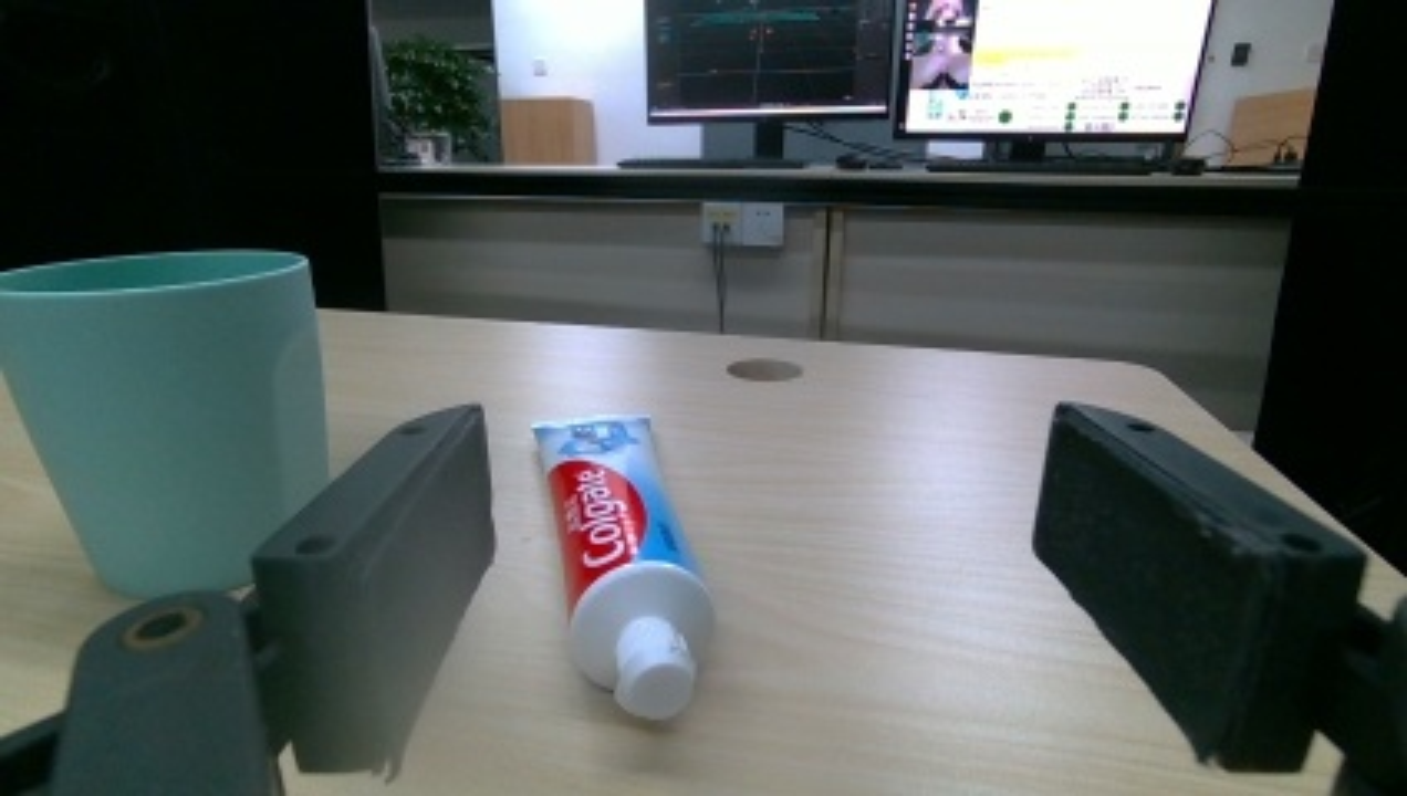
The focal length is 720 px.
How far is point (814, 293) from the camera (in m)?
1.522
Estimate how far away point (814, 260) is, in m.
1.499
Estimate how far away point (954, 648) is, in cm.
20.8
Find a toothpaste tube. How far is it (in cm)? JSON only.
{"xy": [638, 592], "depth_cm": 17.9}
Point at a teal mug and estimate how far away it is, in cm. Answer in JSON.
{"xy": [157, 343], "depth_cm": 19.9}
